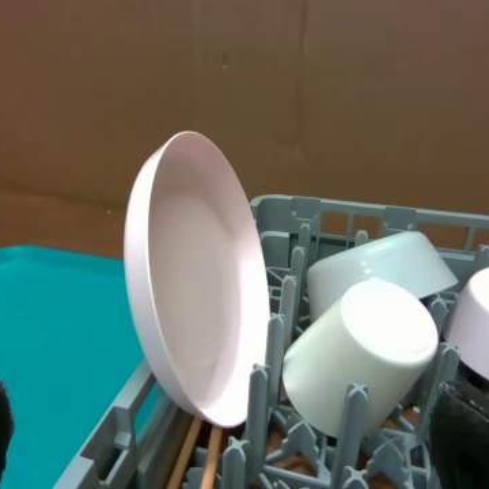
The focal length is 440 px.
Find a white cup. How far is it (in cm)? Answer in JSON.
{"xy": [368, 344], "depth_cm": 22.9}
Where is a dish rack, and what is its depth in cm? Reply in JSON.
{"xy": [124, 459], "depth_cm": 20.4}
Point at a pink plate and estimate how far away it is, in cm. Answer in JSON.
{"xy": [197, 285], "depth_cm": 30.1}
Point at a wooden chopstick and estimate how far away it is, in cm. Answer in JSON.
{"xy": [190, 439], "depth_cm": 27.2}
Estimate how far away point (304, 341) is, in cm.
27.6
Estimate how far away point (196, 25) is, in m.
0.570
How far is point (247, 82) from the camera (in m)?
0.575
